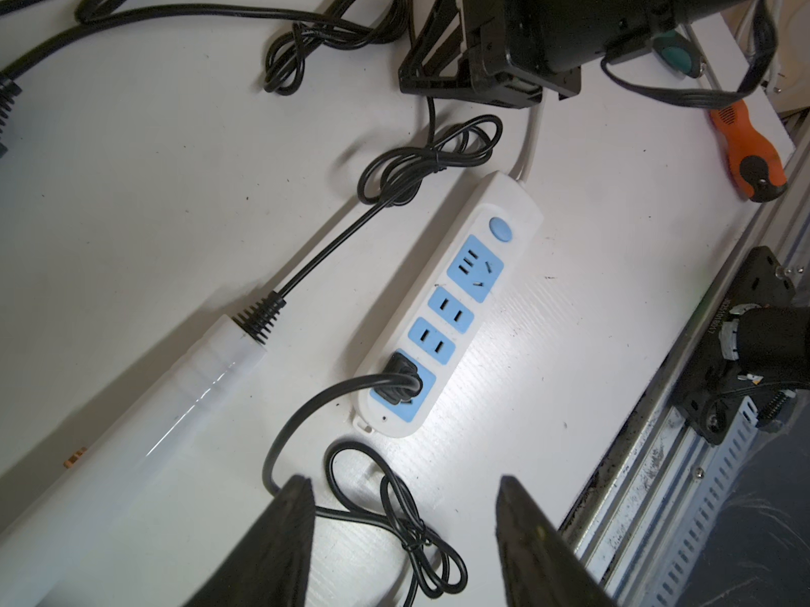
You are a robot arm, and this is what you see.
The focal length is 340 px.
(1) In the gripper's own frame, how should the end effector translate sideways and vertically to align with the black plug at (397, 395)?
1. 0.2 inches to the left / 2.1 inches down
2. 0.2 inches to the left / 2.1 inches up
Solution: 1
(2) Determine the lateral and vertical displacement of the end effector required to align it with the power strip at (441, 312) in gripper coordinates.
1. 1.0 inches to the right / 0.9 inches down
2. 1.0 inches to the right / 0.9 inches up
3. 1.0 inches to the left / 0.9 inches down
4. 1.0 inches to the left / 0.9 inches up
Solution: 1
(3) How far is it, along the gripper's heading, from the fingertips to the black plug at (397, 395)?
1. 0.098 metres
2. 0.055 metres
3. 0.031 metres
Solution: 1
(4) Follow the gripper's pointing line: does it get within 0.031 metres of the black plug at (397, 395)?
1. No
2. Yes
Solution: 1
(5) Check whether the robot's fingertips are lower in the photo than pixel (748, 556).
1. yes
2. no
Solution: 2
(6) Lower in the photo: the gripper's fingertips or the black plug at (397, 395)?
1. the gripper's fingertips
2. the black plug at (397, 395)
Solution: 1
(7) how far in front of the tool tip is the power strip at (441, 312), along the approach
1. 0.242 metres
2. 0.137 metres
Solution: 2
